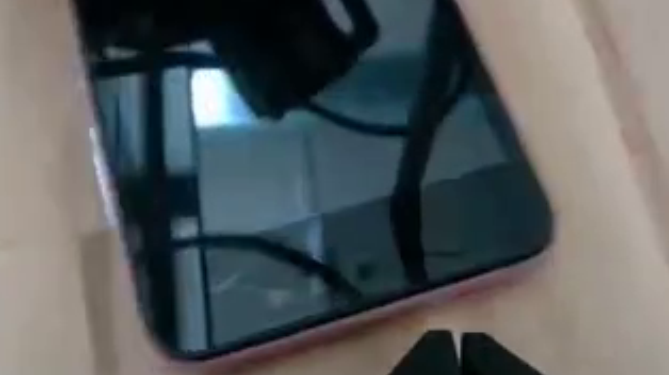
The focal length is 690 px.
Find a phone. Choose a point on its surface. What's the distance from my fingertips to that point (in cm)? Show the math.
Where the fingertips would meet: at (461, 366), depth ≈ 11.0 cm
Phone: at (314, 165), depth ≈ 11.8 cm
Forward = object depth − fingertip depth = 11.8 − 11.0 = 0.8 cm
Right of the fingertips ≈ -2.4 cm
Down from the fingertips ≈ -3.3 cm
Total distance = √(forward² + right² + down²) = √(0.8² + (-2.4)² + (-3.3)²) = 4.2 cm
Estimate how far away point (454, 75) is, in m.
0.13
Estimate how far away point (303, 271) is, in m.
0.11
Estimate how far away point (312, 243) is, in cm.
11.3
